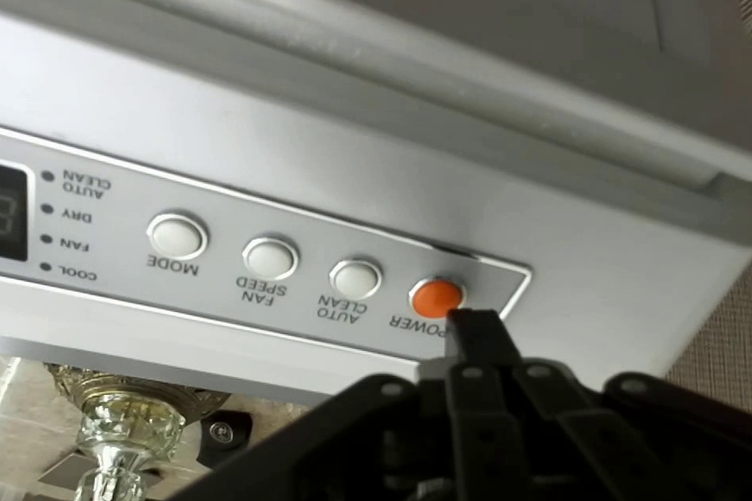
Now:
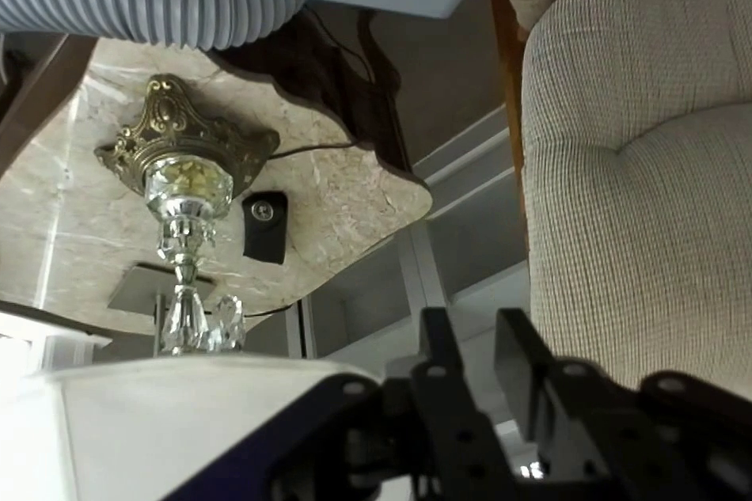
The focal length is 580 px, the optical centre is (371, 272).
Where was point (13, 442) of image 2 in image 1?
out of view
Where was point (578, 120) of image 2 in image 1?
hidden
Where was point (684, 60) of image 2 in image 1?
hidden
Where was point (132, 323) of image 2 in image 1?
[64, 493]
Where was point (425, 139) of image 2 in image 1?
hidden
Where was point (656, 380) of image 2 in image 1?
on the gripper
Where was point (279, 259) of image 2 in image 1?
hidden
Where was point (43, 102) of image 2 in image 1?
hidden
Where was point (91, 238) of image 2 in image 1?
[29, 422]
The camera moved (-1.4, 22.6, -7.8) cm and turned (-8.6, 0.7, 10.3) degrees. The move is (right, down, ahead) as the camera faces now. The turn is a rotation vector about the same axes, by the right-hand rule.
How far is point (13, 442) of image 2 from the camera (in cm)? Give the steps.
In image 1: out of view, so can't triangulate
Depth by eye ≈ 37.8 cm
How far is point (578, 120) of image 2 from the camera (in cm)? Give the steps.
In image 1: hidden, so can't triangulate
Depth by eye ≈ 63.6 cm
